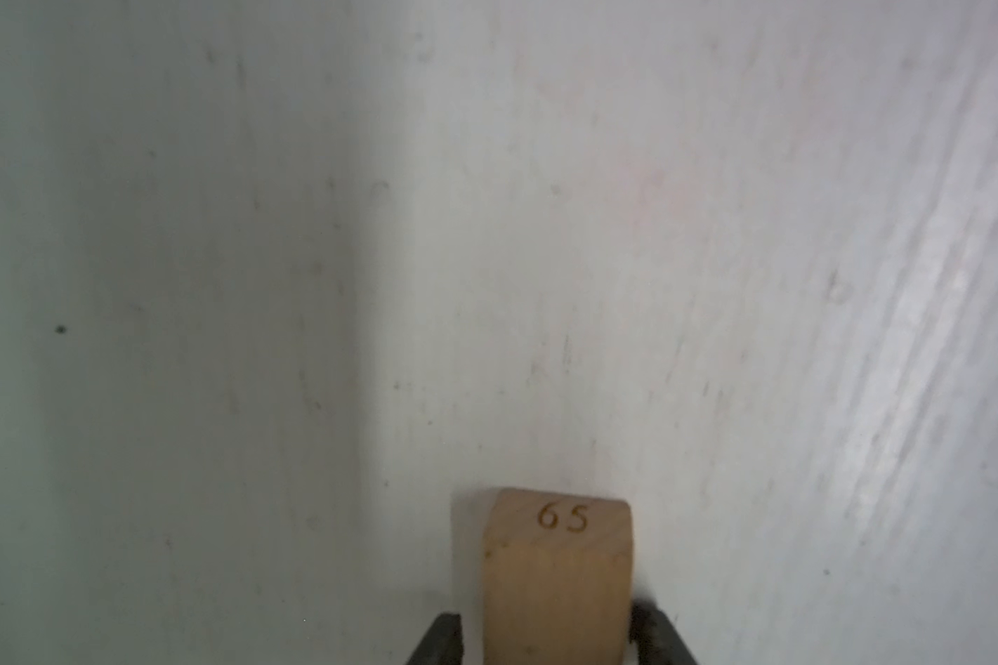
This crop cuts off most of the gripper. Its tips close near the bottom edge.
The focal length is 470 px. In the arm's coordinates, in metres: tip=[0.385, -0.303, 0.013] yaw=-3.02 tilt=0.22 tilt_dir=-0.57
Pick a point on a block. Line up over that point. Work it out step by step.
Block: pixel (558, 540)
Spot straight below the gripper: (557, 636)
Error right in the picture ≈ 0.003 m
Error up in the picture ≈ 0.029 m
Picture right, in the arm's axes = (cos(yaw), sin(yaw)) = (cos(-3.02), sin(-3.02)) = (-0.993, -0.121)
Picture up, in the arm's axes = (-sin(yaw), cos(yaw)) = (0.121, -0.993)
Move = error right × picture right + error up × picture up = 0.003 × (-0.993, -0.121) + 0.029 × (0.121, -0.993) = (0.001, -0.029) m
Target = tip + move = (0.385, -0.303) + (0.001, -0.029) = (0.386, -0.332) m
Distance to move = √(0.001² + (-0.029)²) = 0.029 m
Lined up to begin with (within 0.02 m)? 0.029 ≥ 0.02, so no
